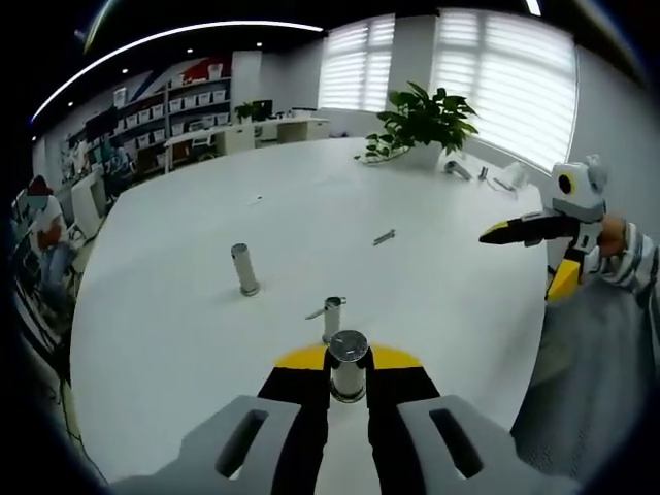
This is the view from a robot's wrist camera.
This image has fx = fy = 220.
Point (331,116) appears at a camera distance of 3.357 metres.
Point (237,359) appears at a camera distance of 0.177 metres.
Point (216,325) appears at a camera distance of 0.203 metres.
